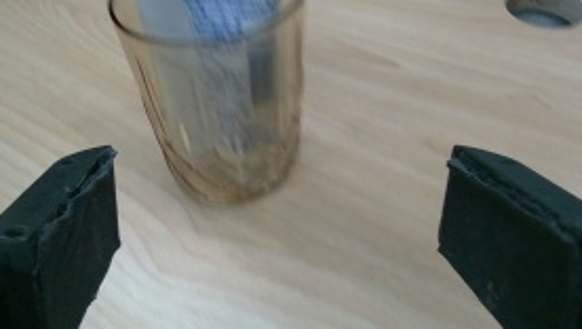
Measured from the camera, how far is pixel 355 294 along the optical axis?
199mm

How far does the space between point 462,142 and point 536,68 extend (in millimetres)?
80

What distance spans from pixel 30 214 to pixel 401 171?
198 millimetres

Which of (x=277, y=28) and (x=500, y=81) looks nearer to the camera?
(x=277, y=28)

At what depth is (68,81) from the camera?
0.29 meters

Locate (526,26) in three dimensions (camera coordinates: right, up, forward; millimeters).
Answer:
(152, 91, 313)

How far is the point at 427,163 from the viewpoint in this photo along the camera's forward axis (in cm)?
24.3

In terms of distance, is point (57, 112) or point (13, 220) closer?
point (13, 220)

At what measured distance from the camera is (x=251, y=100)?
186 mm

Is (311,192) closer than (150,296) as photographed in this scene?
No

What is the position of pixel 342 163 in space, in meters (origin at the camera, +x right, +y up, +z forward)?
(0.026, 0.001, 0.243)

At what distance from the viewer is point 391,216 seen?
22.3 cm

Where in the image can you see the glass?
(237, 102)

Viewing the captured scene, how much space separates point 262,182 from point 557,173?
0.14 m

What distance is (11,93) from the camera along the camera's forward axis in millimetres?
284

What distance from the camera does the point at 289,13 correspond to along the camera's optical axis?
17.5cm

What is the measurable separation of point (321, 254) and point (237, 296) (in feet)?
0.14

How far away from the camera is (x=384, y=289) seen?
0.658 ft
